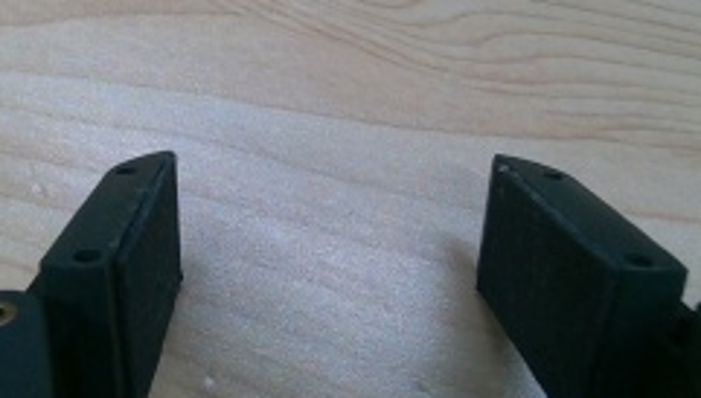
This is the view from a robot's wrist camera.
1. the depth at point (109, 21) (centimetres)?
13.0 centimetres
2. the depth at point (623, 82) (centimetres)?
13.5 centimetres
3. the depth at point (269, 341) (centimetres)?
10.3 centimetres
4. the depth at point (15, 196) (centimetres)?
11.0 centimetres
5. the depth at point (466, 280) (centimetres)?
11.1 centimetres
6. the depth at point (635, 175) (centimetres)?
12.5 centimetres
